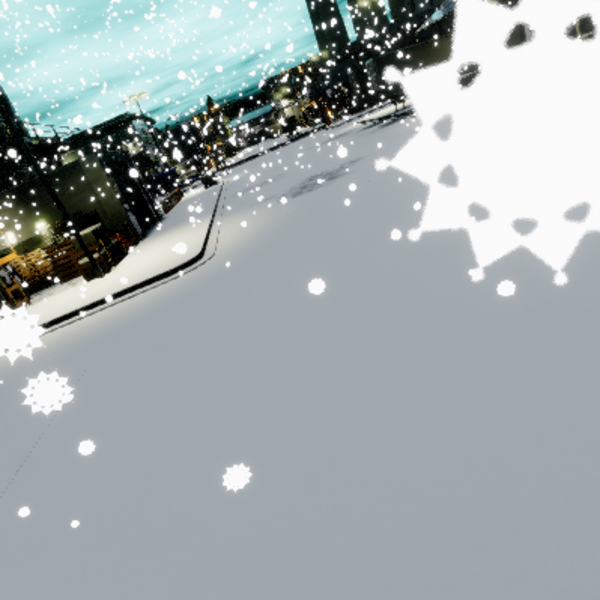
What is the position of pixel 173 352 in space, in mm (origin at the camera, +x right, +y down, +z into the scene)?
(-2374, 1028, 9099)

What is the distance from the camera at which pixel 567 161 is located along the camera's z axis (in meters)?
0.30

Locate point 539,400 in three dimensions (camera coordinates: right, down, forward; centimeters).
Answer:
(213, 90, 415)

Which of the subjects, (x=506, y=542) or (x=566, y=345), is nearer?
(x=506, y=542)

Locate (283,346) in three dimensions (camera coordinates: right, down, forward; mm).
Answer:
(-247, 744, 7383)

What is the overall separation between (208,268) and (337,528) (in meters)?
12.1

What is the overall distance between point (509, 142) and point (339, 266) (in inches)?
383

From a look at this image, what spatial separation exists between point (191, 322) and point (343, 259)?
11.6ft

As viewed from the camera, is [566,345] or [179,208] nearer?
[566,345]

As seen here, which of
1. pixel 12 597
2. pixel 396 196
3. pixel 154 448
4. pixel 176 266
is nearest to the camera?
pixel 12 597

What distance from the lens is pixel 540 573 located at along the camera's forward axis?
275cm

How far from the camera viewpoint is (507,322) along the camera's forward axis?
553cm

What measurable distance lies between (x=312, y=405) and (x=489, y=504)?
2.51m

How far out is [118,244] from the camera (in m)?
23.2

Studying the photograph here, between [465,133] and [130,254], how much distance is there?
81.2 feet

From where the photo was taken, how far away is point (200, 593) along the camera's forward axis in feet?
11.9

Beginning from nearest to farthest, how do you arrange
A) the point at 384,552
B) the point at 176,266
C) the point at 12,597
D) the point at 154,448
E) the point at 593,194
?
the point at 593,194 → the point at 384,552 → the point at 12,597 → the point at 154,448 → the point at 176,266

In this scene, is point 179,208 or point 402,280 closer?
point 402,280

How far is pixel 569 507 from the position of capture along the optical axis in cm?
309

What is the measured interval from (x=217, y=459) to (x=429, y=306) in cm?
354

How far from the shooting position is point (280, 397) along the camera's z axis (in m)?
5.98

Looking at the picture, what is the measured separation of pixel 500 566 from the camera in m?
2.90

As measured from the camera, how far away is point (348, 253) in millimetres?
10626
